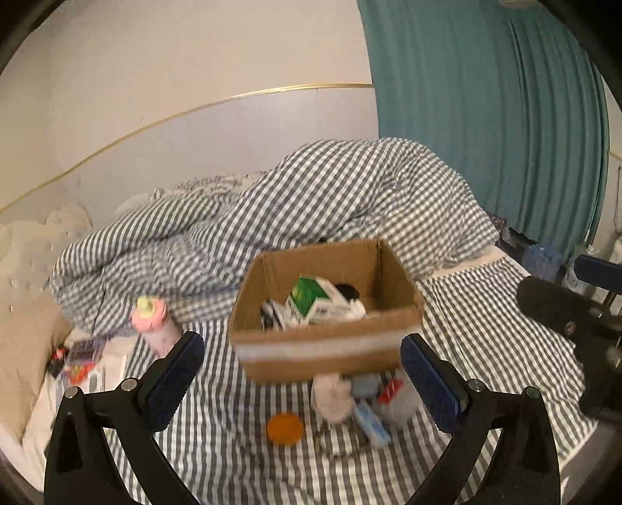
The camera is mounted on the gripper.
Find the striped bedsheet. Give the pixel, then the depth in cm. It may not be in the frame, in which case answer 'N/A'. (241, 439), 30 cm
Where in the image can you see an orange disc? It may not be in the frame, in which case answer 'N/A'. (285, 428)
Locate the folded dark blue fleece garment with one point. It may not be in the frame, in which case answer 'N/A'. N/A
